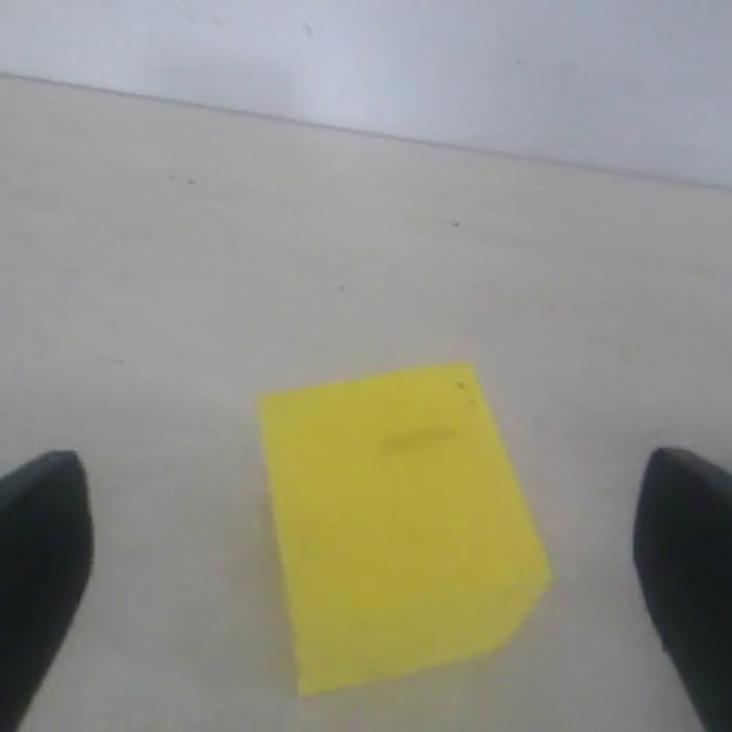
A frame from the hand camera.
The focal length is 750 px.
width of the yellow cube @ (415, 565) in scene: 62 mm
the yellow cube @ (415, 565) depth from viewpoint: 176 mm
